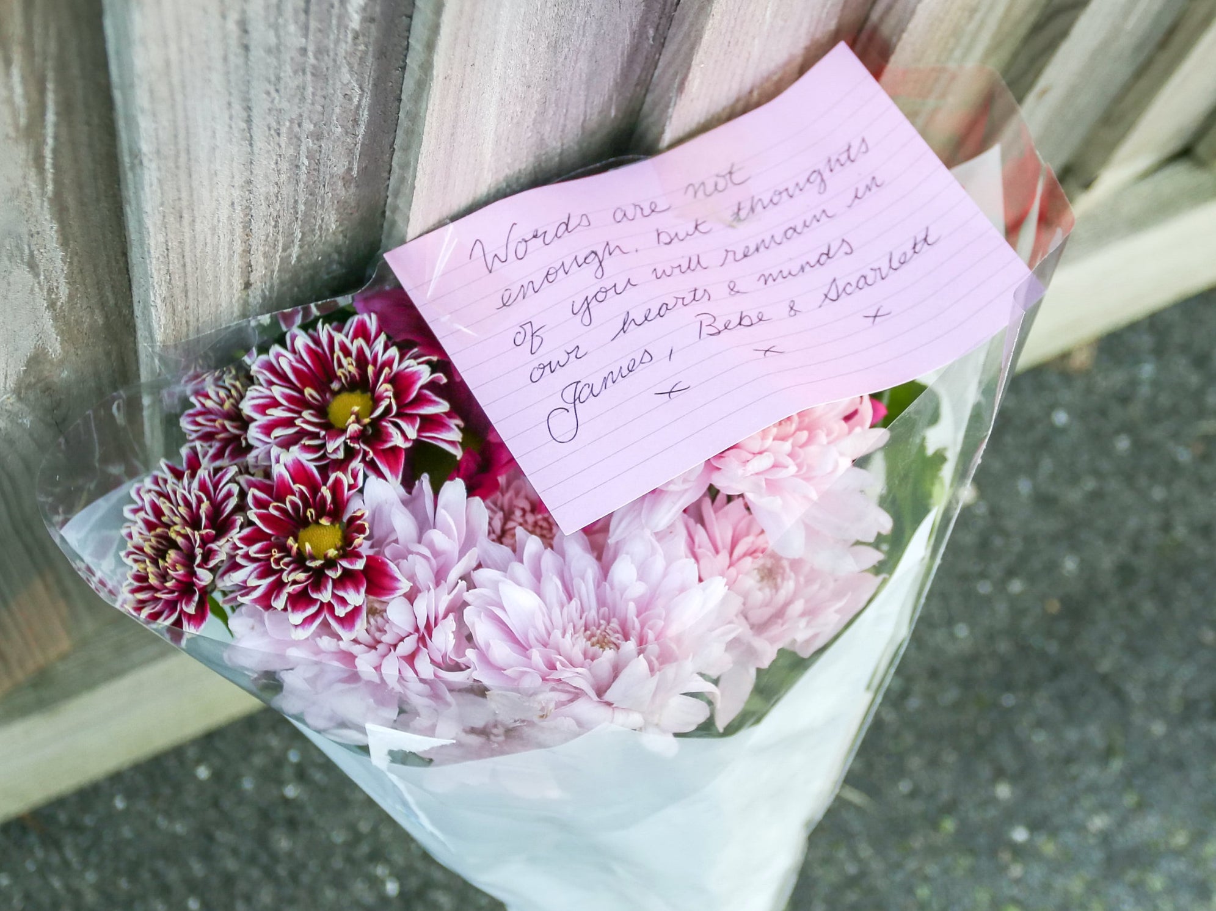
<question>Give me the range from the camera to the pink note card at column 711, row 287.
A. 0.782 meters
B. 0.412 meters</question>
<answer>B.</answer>
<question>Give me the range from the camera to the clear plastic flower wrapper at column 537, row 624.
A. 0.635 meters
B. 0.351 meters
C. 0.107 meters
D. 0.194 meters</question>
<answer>B.</answer>
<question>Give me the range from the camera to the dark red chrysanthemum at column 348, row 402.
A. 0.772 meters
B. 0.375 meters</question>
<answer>B.</answer>
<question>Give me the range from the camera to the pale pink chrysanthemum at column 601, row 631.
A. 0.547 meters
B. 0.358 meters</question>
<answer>B.</answer>
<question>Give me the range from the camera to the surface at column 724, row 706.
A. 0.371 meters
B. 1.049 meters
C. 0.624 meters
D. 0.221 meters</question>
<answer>A.</answer>
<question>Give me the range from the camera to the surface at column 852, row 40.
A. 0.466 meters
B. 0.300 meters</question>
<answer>A.</answer>
